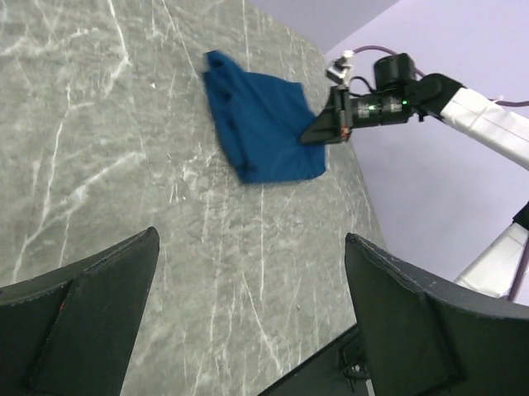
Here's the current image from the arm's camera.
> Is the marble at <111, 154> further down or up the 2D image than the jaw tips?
up
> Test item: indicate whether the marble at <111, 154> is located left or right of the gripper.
left
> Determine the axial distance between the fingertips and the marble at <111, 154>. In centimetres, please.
about 17.8 cm
